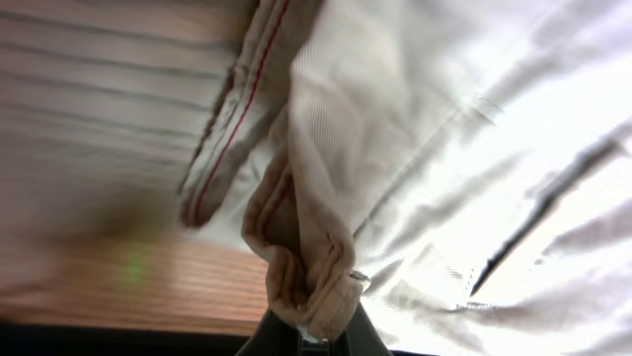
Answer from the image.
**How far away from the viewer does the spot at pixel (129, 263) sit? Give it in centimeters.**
14.7 centimeters

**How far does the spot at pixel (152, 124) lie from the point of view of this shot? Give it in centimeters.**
10.0 centimeters

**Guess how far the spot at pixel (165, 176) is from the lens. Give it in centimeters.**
11.5 centimeters

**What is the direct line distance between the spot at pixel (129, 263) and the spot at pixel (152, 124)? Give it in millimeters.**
81 millimeters

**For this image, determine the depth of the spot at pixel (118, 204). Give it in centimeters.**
12.1 centimeters

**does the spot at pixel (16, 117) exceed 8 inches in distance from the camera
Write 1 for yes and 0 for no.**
0

